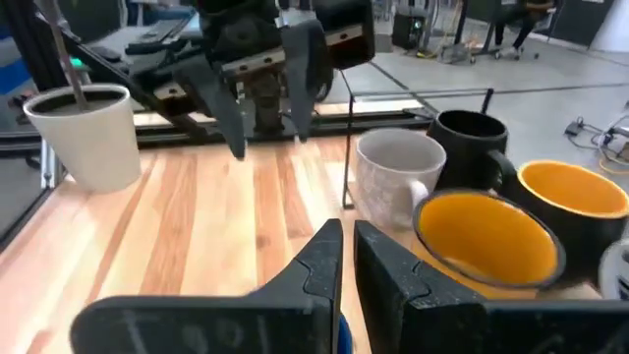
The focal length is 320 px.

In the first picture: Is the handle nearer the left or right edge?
Right.
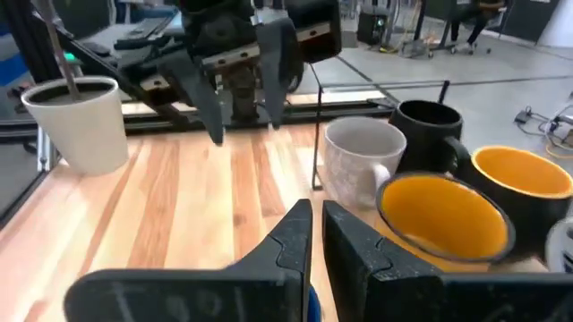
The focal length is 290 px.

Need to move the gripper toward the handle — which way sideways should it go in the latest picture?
Right.
